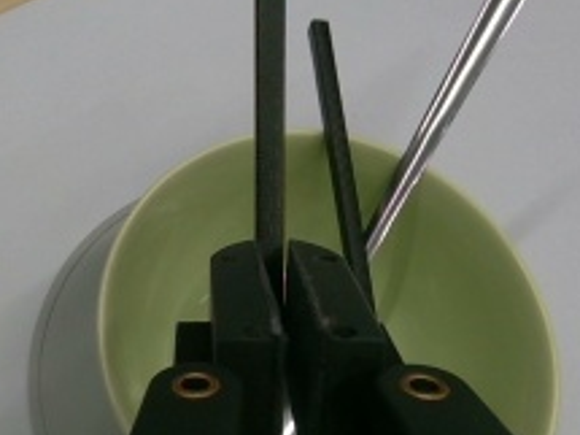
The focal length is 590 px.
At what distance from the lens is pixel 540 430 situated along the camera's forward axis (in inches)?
5.99

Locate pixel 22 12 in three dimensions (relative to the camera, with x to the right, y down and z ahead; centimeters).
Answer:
(-13.1, -10.0, 27.8)

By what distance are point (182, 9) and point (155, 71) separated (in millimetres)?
46

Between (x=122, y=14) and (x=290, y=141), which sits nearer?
(x=290, y=141)

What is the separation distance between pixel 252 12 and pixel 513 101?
0.466 feet

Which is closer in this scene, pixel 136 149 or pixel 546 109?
pixel 136 149

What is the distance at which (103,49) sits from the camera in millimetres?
276

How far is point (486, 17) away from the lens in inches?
7.16

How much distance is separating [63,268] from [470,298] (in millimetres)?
143

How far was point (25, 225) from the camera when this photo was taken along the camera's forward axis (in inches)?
8.69

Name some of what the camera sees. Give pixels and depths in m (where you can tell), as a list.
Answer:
- bowl (459, 320): 0.192 m
- chopstick (268, 117)
- spoon handle (465, 60): 0.183 m

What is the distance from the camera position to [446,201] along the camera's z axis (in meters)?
0.188

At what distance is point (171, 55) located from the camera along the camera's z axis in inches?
11.16

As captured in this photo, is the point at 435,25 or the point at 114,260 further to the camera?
the point at 435,25

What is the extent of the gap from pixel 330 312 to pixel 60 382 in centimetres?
14.2

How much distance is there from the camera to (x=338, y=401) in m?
0.077

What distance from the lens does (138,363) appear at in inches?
6.39

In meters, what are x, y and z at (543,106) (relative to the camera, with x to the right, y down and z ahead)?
(0.128, -0.056, 0.319)
